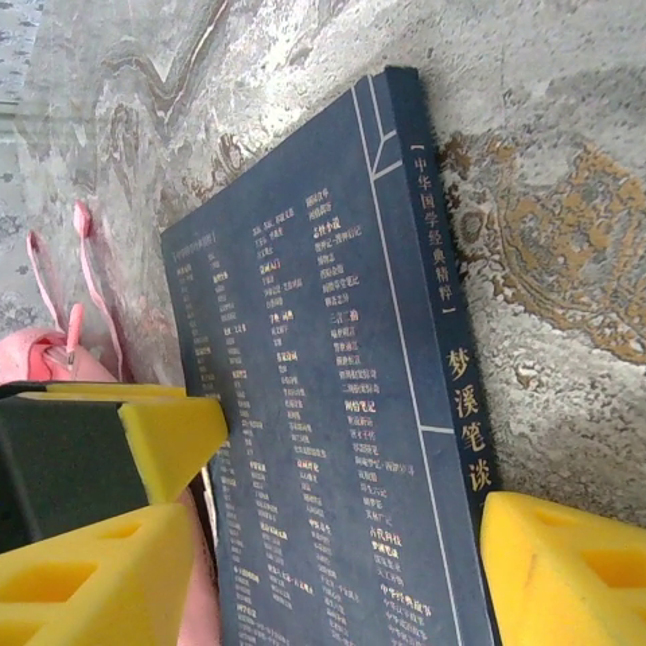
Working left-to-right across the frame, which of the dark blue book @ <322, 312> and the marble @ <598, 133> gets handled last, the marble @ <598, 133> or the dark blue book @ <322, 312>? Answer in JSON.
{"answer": "the marble"}
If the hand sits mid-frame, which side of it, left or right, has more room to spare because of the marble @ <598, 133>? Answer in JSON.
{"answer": "left"}
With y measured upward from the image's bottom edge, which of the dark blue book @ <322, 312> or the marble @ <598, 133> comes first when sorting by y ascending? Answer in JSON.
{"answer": "the dark blue book"}
